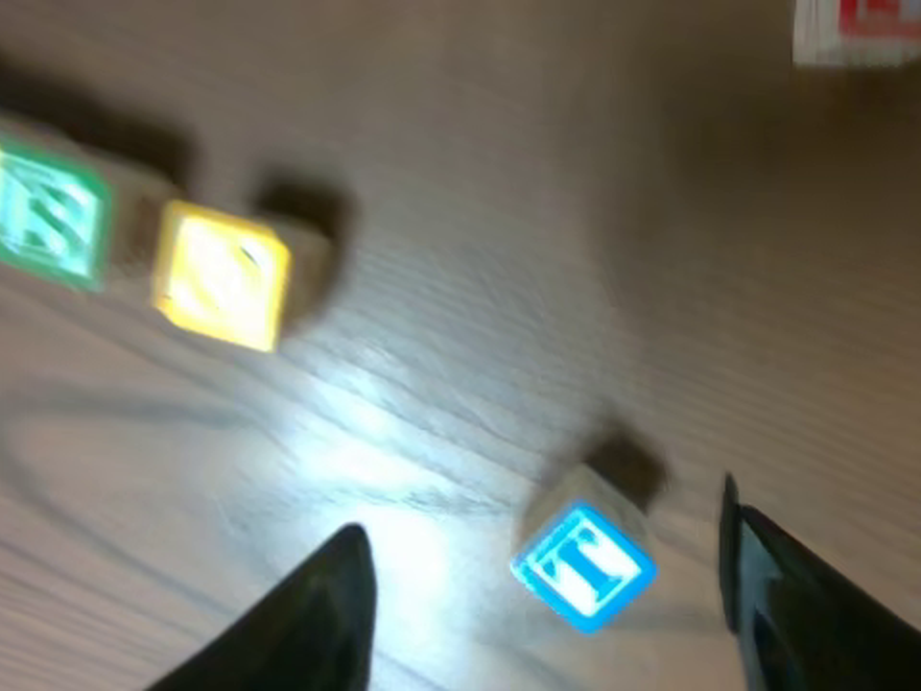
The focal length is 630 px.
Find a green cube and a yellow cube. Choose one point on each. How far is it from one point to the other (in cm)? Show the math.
Green cube: pixel (52, 194), depth ≈ 15.9 cm
Yellow cube: pixel (223, 260), depth ≈ 16.1 cm
Offset in the image plane ≈ 4.7 cm
Depth offset = 16.1 − 15.9 = 0.2 cm
Total distance = √(offset in the image plane² + depth offset²) = √(4.7² + 0.2²) = 4.7 cm
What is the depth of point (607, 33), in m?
0.172
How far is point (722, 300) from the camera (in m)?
0.187
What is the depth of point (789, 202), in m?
0.180
